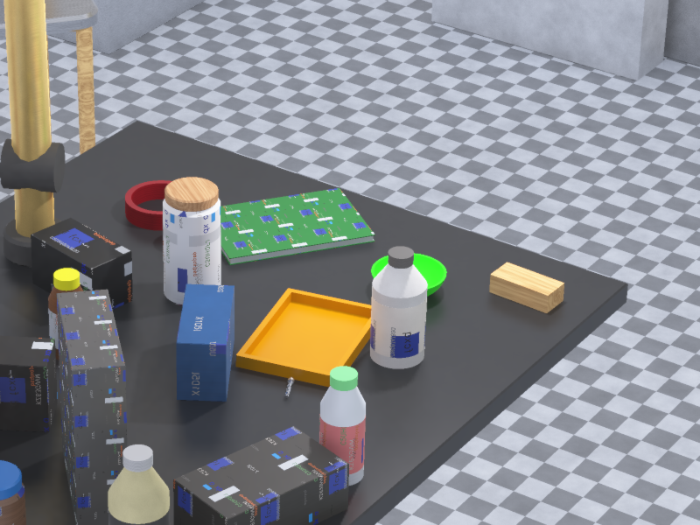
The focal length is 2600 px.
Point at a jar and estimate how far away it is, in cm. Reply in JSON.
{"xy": [191, 235], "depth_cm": 311.4}
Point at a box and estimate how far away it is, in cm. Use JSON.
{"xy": [265, 485], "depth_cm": 274.2}
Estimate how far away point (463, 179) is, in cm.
495.7
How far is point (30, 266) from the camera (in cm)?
324.2
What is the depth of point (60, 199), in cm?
340.0
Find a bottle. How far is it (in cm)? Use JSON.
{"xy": [398, 312], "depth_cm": 302.2}
